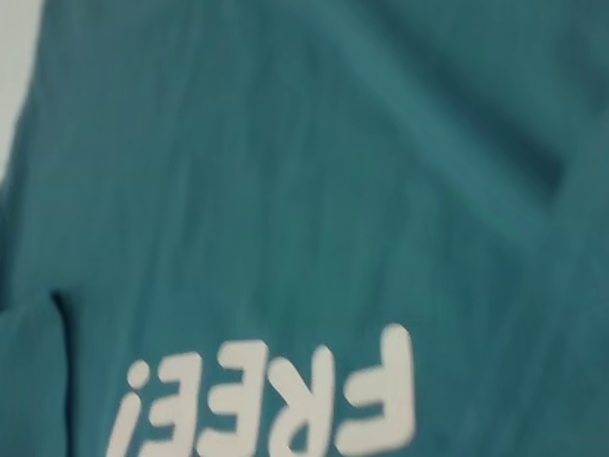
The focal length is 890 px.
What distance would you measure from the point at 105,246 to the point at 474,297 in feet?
0.822

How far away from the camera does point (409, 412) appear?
0.319m

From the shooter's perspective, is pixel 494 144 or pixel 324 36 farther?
pixel 324 36

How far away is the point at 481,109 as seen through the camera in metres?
0.349

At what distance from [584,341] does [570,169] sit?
2.22 inches

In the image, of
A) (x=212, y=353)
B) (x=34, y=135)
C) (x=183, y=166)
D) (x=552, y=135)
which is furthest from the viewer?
(x=34, y=135)

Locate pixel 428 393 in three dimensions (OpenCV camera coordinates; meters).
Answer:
(0.044, 0.059, 0.317)

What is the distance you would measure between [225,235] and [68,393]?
128 millimetres

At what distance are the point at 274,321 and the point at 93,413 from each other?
12.5 centimetres

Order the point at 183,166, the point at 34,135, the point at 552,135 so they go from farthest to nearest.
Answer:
the point at 34,135
the point at 183,166
the point at 552,135

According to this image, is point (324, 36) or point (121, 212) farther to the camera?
point (121, 212)

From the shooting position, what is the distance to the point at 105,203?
51.7 centimetres

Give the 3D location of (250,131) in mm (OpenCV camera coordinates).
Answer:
(-27, -49, 449)

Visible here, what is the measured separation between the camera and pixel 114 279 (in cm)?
48.1

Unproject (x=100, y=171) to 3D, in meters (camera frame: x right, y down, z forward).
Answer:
(-0.123, -0.035, 0.535)

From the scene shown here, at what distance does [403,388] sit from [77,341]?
0.225 metres

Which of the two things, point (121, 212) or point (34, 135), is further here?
point (34, 135)

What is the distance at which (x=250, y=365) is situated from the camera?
15.13 inches

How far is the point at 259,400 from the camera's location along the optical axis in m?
0.372

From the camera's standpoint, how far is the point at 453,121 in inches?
14.02

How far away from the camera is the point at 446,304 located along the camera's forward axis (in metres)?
0.326

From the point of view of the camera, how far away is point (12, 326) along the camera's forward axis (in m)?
0.522
